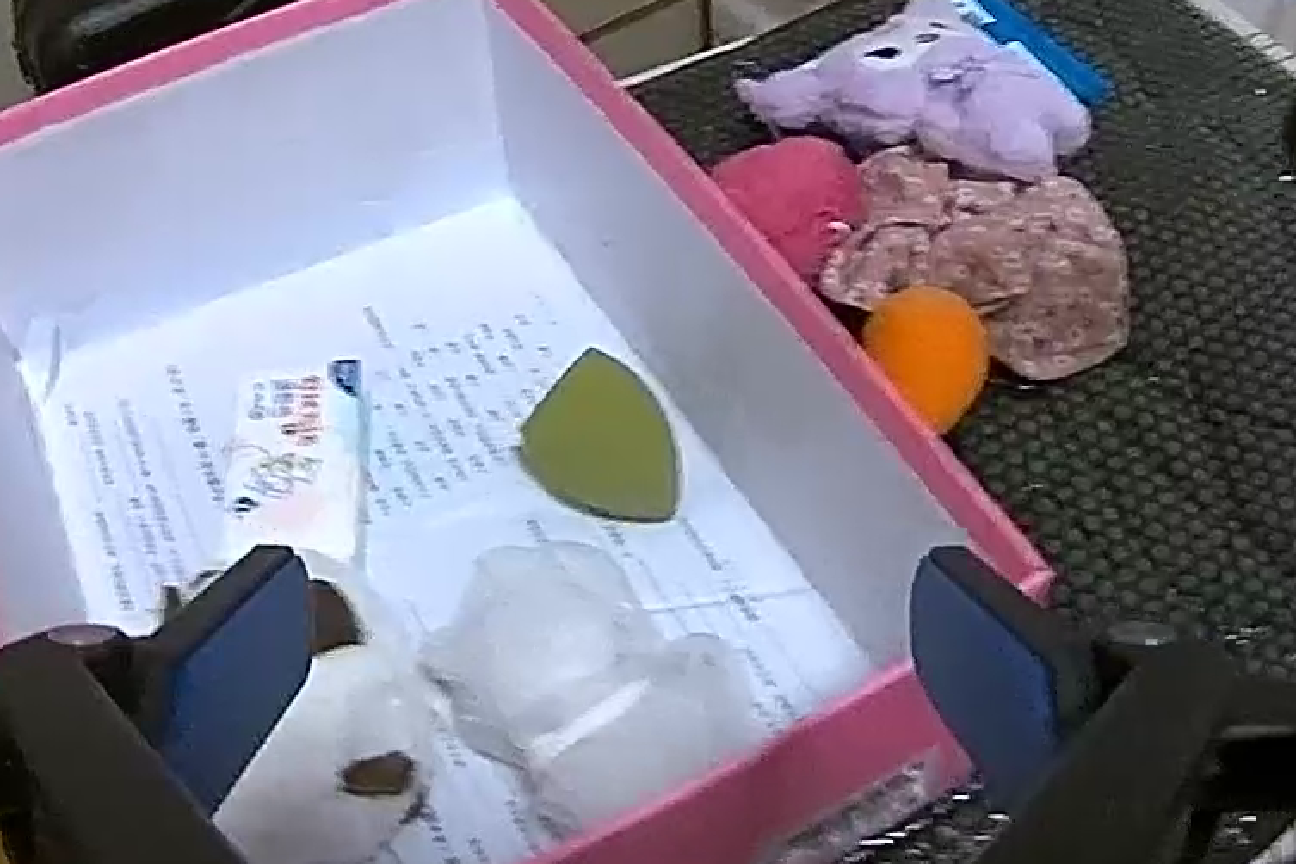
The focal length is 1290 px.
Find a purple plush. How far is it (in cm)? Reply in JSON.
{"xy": [945, 78], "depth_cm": 44.1}
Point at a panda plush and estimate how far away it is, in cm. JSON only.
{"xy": [343, 740], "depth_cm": 27.9}
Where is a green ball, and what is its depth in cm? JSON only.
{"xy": [604, 439], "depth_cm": 38.5}
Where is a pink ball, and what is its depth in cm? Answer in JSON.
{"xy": [799, 198], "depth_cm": 42.9}
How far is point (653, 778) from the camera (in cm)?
28.4
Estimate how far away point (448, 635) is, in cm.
31.4
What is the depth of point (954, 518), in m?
0.263
